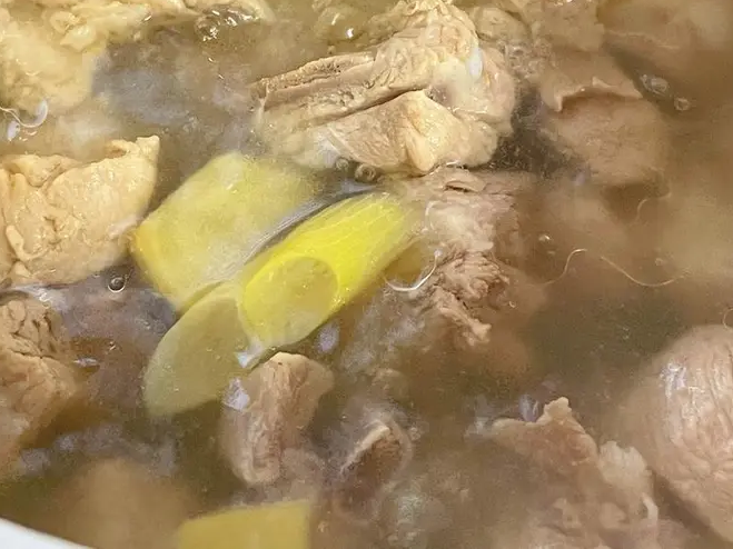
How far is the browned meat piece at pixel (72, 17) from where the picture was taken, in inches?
10.9 in.
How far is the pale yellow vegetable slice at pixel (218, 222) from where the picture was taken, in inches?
9.9 in.
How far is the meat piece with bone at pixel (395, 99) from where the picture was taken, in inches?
10.3 in.
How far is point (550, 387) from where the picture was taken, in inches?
9.5 in.
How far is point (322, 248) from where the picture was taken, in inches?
9.8 in.
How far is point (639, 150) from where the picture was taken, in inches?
10.5 in.
